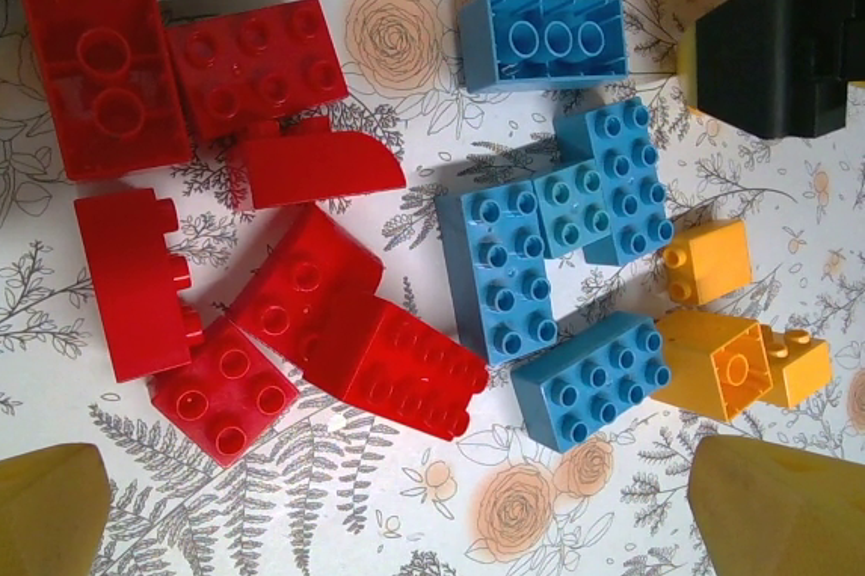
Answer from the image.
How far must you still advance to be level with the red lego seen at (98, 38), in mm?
93
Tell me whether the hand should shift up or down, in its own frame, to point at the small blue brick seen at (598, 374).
down
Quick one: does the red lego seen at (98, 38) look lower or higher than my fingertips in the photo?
Higher
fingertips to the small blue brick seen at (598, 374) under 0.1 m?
No
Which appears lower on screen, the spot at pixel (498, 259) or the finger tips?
The finger tips
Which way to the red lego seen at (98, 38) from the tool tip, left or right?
left
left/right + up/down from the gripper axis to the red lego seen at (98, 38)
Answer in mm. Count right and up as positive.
(-78, 55)
